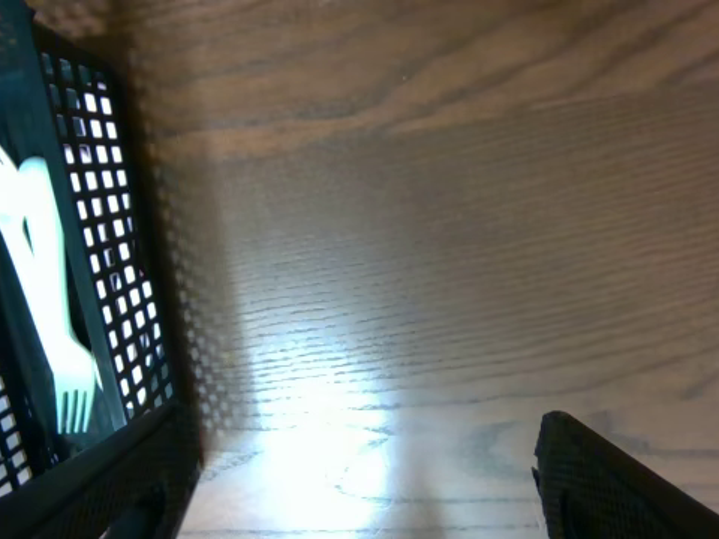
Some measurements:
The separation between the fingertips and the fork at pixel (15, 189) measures 28 cm.
